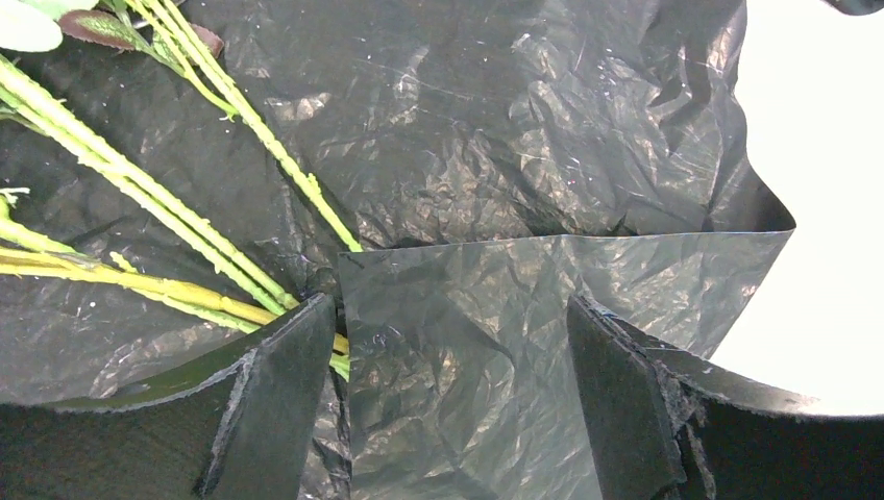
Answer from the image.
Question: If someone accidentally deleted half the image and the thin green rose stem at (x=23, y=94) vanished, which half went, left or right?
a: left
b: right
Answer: a: left

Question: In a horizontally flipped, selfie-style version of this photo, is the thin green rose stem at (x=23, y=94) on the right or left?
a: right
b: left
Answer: a: right

